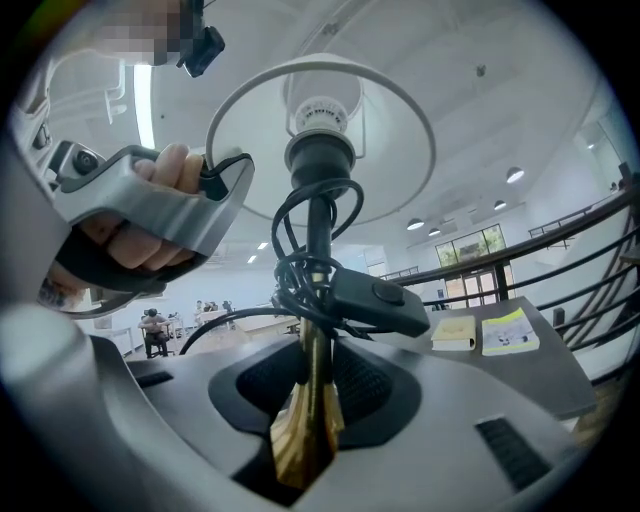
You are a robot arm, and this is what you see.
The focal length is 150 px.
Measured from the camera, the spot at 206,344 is 350 centimetres away.
